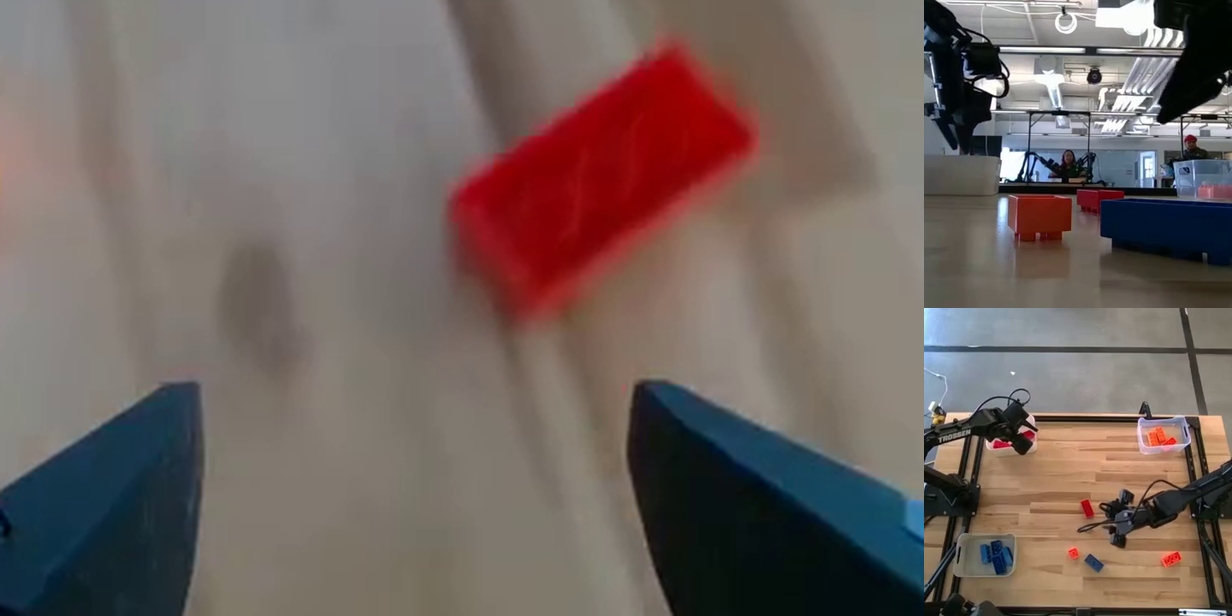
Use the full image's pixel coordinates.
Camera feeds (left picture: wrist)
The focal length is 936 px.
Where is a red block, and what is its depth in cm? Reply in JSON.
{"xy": [601, 172], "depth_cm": 20.5}
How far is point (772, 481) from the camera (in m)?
0.08
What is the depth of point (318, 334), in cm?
21.5
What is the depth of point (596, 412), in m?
0.21
